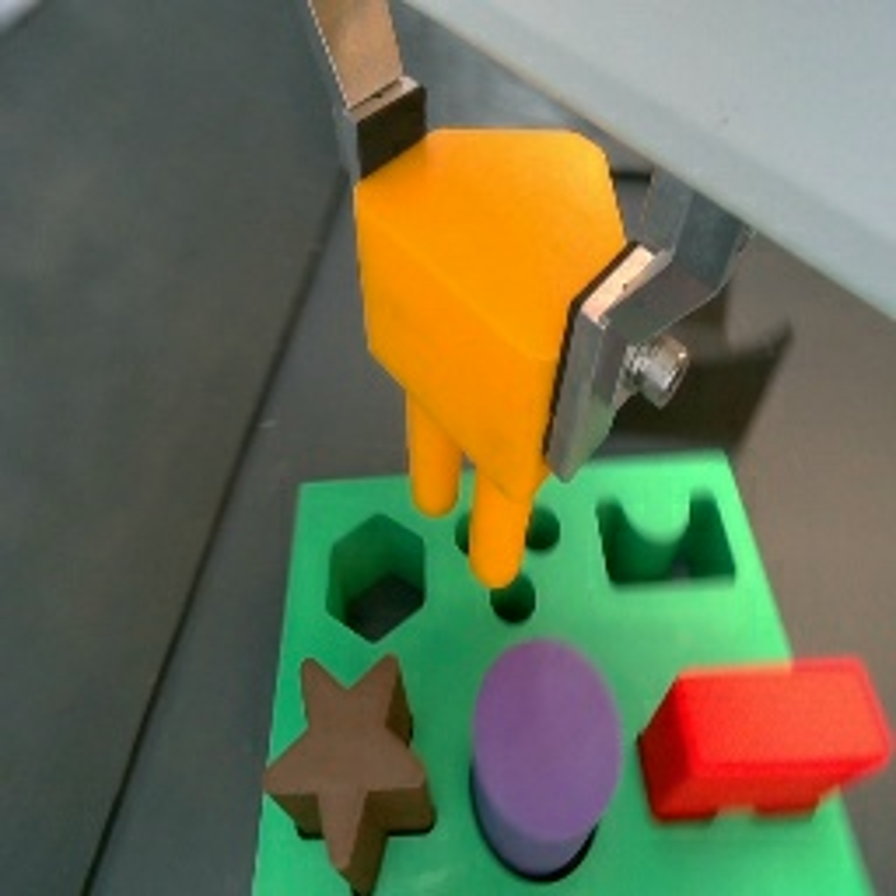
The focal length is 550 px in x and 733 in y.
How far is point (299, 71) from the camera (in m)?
0.50
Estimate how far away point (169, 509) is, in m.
0.32
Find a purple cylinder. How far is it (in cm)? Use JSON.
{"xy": [540, 754], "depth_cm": 17.9}
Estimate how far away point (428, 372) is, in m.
0.14
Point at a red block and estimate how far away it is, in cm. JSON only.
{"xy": [761, 740], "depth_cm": 17.6}
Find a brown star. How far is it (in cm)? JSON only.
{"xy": [344, 754], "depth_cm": 18.2}
